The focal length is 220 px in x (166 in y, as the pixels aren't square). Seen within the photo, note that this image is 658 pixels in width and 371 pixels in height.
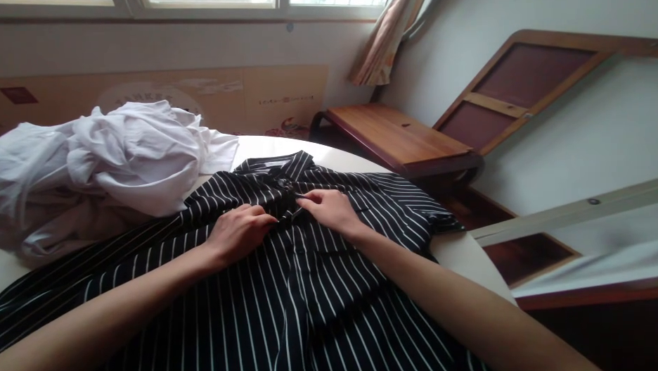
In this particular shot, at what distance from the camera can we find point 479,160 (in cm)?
128.7

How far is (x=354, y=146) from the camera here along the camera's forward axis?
119.1 centimetres

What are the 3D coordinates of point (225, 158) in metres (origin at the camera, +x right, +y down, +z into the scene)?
(-0.248, -0.085, 0.497)

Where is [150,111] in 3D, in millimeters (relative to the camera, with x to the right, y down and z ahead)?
(-320, -179, 329)

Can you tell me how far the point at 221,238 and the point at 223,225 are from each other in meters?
0.025

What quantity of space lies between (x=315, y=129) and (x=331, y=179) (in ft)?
3.732

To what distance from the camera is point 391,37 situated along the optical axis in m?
1.229

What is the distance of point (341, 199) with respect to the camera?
36.8 centimetres

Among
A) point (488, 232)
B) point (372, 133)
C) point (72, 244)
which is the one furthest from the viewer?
point (372, 133)

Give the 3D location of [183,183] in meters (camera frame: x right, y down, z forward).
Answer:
(-0.222, -0.003, 0.303)

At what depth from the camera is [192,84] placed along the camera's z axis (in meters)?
0.998

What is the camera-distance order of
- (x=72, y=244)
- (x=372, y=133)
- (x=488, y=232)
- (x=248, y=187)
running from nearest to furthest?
(x=72, y=244) < (x=248, y=187) < (x=488, y=232) < (x=372, y=133)

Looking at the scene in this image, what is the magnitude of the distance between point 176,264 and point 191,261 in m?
0.017

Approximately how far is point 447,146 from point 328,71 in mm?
897

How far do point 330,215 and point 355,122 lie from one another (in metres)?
1.073

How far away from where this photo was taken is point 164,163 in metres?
0.283

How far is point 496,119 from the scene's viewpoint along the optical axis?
1263mm

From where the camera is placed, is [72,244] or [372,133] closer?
[72,244]

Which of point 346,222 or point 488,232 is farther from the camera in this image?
point 488,232

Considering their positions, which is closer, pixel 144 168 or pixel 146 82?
pixel 144 168

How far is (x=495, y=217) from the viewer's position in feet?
4.621

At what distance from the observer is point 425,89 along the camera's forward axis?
4.901 ft

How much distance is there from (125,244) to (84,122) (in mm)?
272
